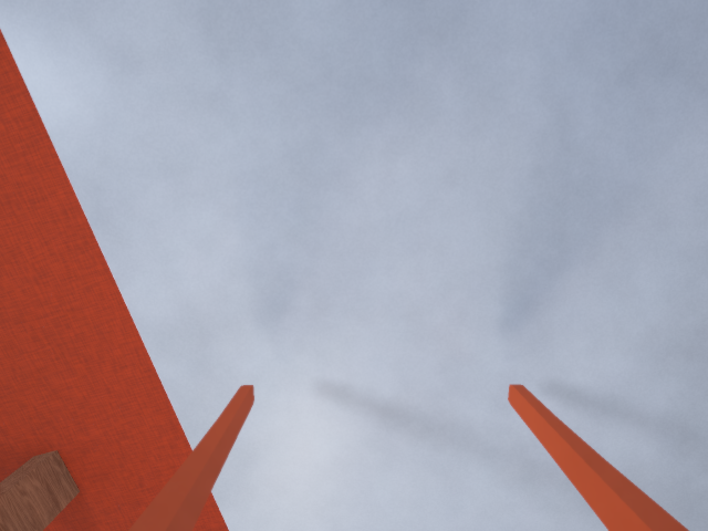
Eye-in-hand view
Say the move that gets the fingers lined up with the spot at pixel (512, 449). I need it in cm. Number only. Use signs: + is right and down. (5.6, 3.7)
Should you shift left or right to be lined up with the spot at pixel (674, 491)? right
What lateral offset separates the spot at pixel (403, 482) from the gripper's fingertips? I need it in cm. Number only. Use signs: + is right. 1.2
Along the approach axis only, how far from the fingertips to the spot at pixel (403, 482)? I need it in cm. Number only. 1.8
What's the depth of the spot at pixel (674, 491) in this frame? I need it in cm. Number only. 13.0
